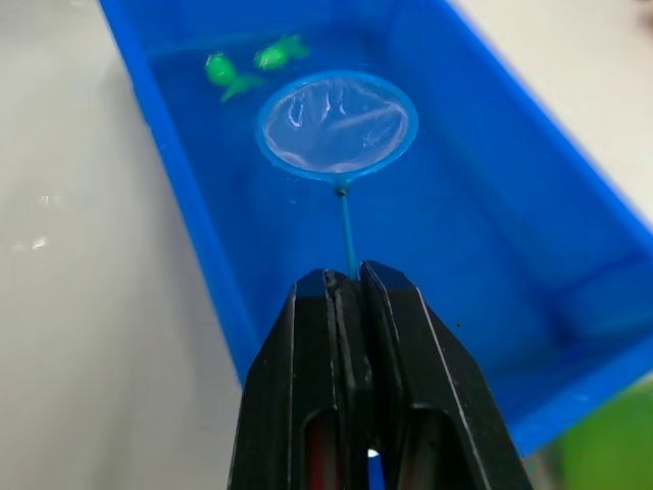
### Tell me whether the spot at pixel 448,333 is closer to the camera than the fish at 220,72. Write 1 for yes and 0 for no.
1

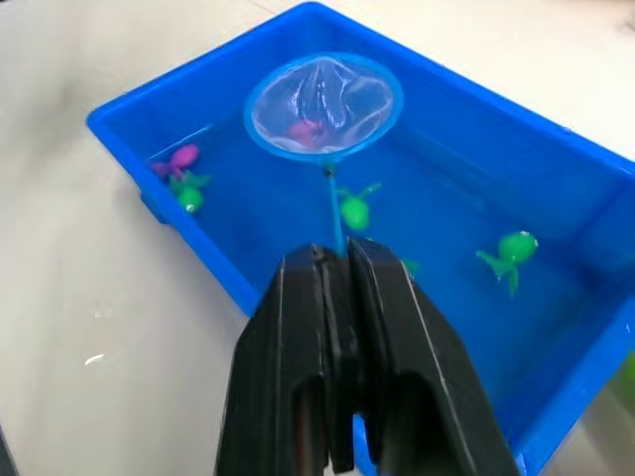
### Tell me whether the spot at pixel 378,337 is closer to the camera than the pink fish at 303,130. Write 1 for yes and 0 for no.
1

